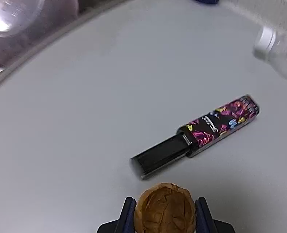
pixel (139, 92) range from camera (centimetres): 21.5
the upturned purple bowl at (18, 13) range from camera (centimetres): 25.5
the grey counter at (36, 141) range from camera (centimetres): 18.0
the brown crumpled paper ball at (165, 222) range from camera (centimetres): 10.7
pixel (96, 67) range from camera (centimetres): 23.2
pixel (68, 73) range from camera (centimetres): 22.6
